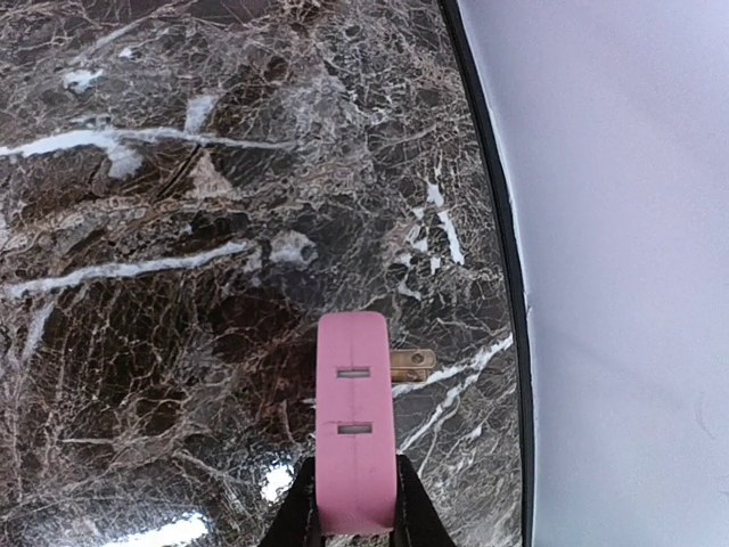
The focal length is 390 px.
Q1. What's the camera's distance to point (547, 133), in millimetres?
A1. 204

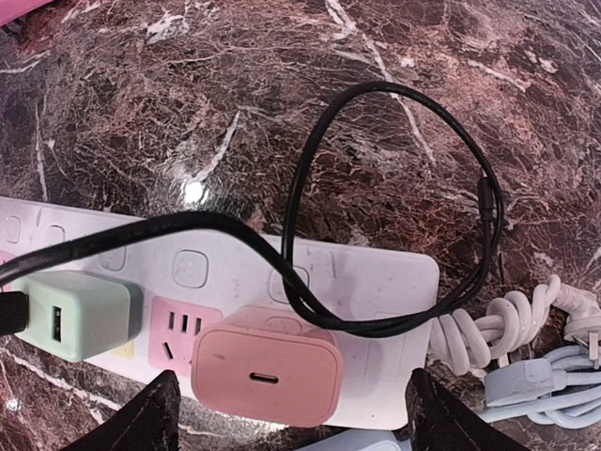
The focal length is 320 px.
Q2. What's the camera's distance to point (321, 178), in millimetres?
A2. 159

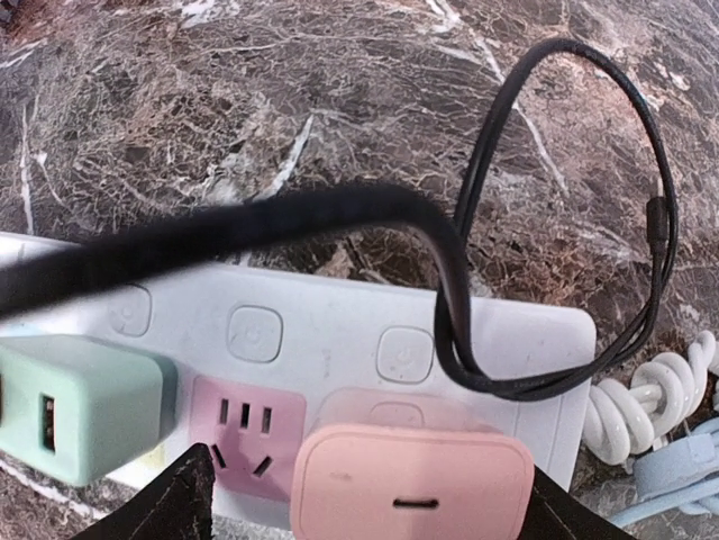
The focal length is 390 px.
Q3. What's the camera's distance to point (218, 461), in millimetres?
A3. 99

